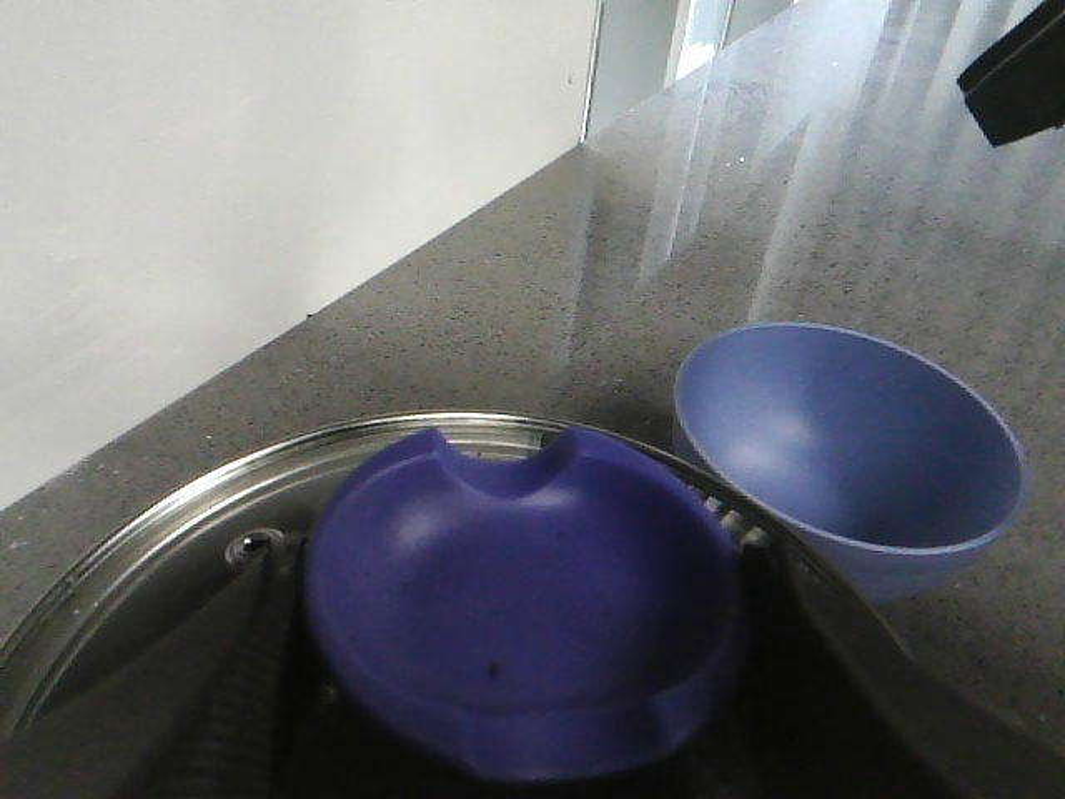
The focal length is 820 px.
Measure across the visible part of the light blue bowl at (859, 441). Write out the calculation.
Real span ≈ 14.6 cm
Edge pixels: (713, 337), (987, 544)
Apparent span = sqrt((987 - 713)^2 + (544 - 337)^2) = 343 px
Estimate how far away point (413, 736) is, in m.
0.090
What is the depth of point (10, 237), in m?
0.319
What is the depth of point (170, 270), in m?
0.392
